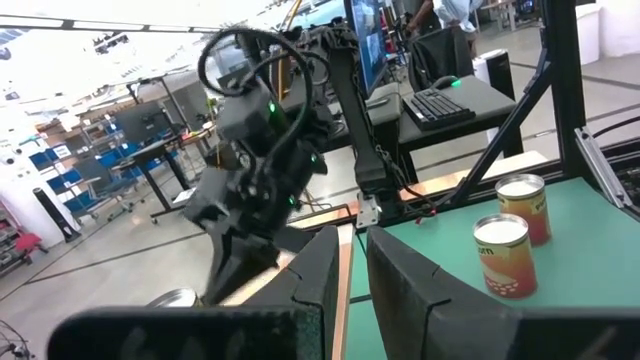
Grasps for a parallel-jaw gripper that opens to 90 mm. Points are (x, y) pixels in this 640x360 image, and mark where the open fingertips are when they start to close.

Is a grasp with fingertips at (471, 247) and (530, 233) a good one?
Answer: Yes

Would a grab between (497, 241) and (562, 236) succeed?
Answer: No

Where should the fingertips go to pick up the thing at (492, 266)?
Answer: [[468, 248], [539, 242]]

